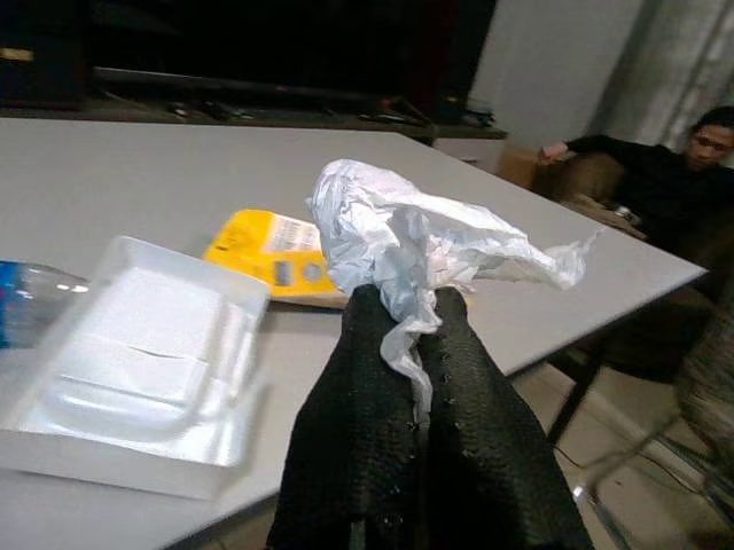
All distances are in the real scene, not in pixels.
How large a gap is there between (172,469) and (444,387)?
0.615 ft

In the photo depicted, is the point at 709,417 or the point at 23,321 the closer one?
the point at 23,321

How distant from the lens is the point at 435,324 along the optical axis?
7.3 centimetres

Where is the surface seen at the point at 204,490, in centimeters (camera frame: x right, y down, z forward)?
(-7.6, 10.1, 21.2)

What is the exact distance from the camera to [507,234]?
0.329 feet

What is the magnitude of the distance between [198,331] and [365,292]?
19.2cm

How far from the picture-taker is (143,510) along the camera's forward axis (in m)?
0.203

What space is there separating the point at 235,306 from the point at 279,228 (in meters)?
0.129

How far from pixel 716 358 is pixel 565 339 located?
622 millimetres

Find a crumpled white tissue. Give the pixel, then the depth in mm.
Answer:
[401,236], 99 mm

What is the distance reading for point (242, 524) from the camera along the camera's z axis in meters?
0.221

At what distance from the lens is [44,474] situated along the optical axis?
0.212 metres

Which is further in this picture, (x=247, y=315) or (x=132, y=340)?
(x=247, y=315)

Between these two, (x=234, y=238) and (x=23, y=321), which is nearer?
(x=23, y=321)

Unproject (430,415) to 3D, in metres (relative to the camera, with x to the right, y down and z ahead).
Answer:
(0.008, 0.019, 0.062)

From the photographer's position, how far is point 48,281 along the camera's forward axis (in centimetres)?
27.5

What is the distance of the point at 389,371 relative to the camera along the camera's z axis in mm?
65

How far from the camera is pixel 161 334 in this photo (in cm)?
24.1
